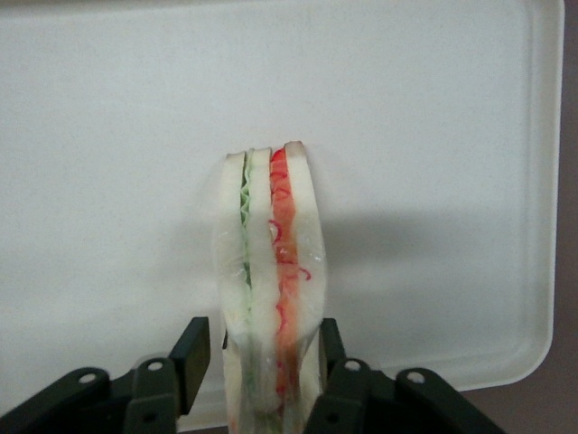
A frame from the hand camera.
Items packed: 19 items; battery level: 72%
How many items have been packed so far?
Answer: 19 items have been packed.
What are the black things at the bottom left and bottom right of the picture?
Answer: They are the two jaws of a gripper.
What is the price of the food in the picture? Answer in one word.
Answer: Unknown
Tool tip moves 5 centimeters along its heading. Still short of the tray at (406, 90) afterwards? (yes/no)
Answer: Yes.
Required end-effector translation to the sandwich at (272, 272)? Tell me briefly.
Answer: About 0.3 centimeters right, 3.0 centimeters up and 0.0 centimeters back.
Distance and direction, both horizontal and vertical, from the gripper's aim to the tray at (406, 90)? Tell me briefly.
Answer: It needs 8.2 centimeters right and 12.2 centimeters up.
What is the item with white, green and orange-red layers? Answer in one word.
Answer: Sandwich
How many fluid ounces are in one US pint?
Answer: 16 fluid ounces
